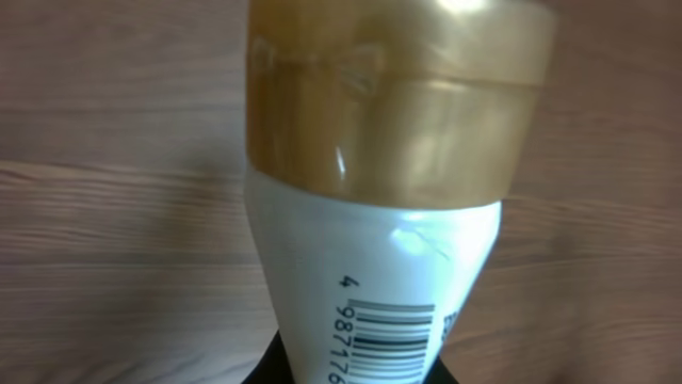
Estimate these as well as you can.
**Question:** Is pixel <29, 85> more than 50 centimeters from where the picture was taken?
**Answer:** no

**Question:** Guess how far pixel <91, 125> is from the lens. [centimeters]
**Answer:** 28.1

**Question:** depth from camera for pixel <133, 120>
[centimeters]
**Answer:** 29.2

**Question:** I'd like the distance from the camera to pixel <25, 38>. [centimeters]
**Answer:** 26.7

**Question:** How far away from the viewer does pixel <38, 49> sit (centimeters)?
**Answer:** 27.0

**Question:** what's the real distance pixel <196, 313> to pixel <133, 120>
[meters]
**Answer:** 0.176

